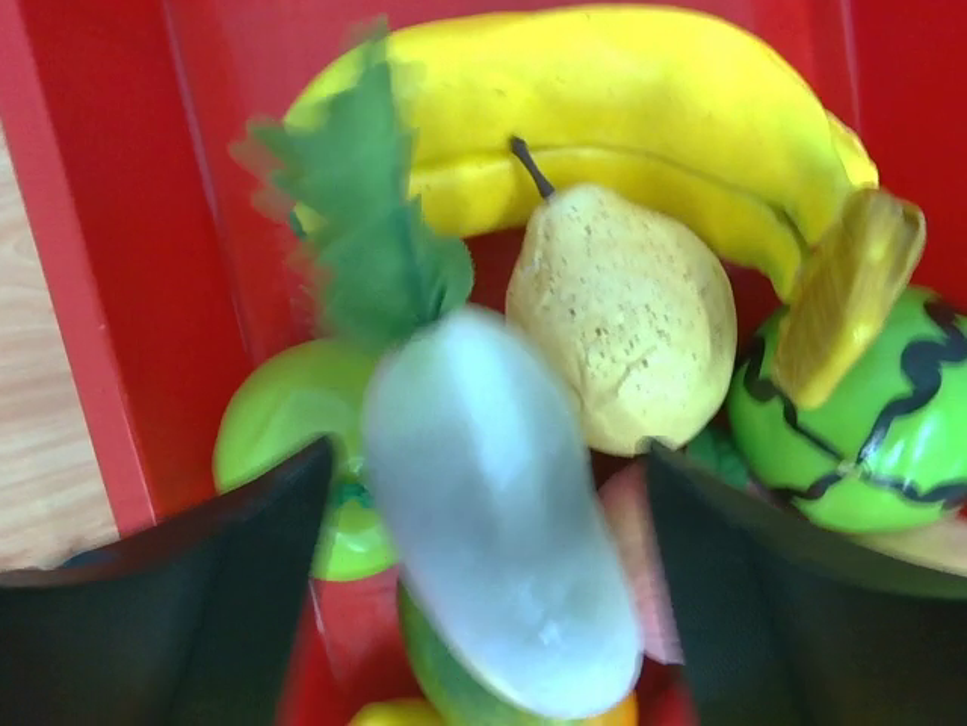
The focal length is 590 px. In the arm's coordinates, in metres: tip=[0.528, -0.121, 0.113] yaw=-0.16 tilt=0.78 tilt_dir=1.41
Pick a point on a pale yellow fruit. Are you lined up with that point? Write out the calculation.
Pale yellow fruit: at (623, 298)
Going straight down, the gripper lands at: (489, 448)
Offset right in the picture ≈ 0.036 m
Offset up in the picture ≈ 0.038 m
Picture right, in the arm's axes = (cos(yaw), sin(yaw)) = (cos(-0.16), sin(-0.16)) = (0.987, -0.159)
Picture up, in the arm's axes = (-sin(yaw), cos(yaw)) = (0.159, 0.987)
Move = offset right · picture right + offset up · picture up = 0.036 · (0.987, -0.159) + 0.038 · (0.159, 0.987) = (0.042, 0.032) m
Target = tip + move = (0.528, -0.121) + (0.042, 0.032) = (0.570, -0.089) m
Distance to move = √(0.042² + 0.032²) = 0.053 m
Lined up (within 0.02 m)? 0.053 ≥ 0.02, so no
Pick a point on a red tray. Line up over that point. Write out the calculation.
Red tray: at (126, 97)
Going straight down, the gripper lands at: (489, 448)
Offset right in the picture ≈ -0.120 m
Offset up in the picture ≈ 0.104 m
Picture right, in the arm's axes = (cos(yaw), sin(yaw)) = (cos(-0.16), sin(-0.16)) = (0.987, -0.159)
Picture up, in the arm's axes = (-sin(yaw), cos(yaw)) = (0.159, 0.987)
Move = offset right · picture right + offset up · picture up = -0.120 · (0.987, -0.159) + 0.104 · (0.159, 0.987) = (-0.102, 0.122) m
Target = tip + move = (0.528, -0.121) + (-0.102, 0.122) = (0.426, 0.001) m
Distance to move = √((-0.102)² + 0.122²) = 0.159 m
Lined up already (within 0.02 m)? 0.159 ≥ 0.02, so no
